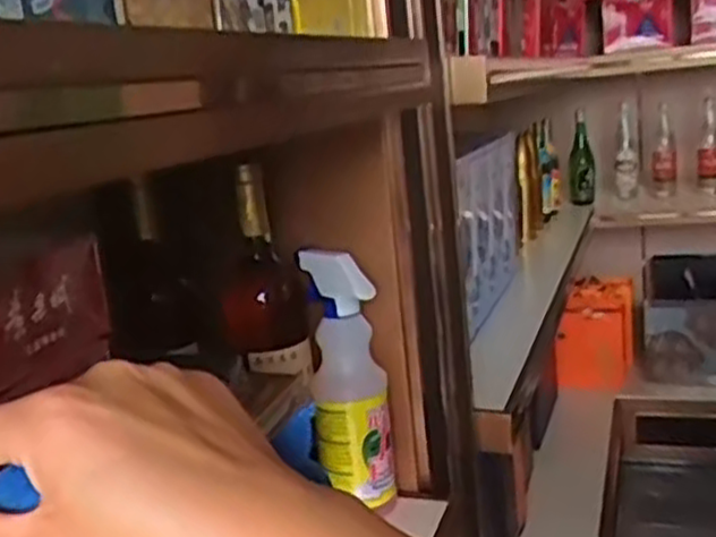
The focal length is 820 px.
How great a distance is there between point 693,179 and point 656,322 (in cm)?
44.1

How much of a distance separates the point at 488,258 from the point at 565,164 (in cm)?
102.4

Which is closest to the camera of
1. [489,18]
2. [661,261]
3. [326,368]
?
[326,368]

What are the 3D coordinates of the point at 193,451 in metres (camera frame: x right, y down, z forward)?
(-0.049, 0.055, 0.247)

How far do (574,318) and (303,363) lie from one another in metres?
1.66

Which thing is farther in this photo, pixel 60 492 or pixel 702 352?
pixel 702 352

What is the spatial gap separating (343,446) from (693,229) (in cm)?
195.7

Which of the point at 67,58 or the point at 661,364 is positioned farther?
the point at 661,364

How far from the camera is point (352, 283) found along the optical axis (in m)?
0.68

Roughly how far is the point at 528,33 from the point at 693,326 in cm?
98.8

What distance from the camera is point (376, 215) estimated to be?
2.435ft

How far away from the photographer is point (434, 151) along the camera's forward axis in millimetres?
831

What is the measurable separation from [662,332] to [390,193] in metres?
1.89

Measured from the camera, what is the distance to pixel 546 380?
222.4 centimetres

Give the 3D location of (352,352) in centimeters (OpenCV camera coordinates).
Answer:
(-0.4, 7.3, 71.0)

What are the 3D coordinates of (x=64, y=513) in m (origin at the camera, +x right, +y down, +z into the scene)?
(-0.085, 0.071, 0.239)

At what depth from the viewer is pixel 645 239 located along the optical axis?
2.45 metres

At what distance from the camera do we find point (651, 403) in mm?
2295

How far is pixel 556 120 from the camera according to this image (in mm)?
2165

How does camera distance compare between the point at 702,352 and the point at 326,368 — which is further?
the point at 702,352

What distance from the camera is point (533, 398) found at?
7.278 ft

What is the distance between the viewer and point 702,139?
251.8 centimetres

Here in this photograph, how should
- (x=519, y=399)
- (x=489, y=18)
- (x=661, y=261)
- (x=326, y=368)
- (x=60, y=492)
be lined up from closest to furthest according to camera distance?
1. (x=60, y=492)
2. (x=326, y=368)
3. (x=489, y=18)
4. (x=519, y=399)
5. (x=661, y=261)
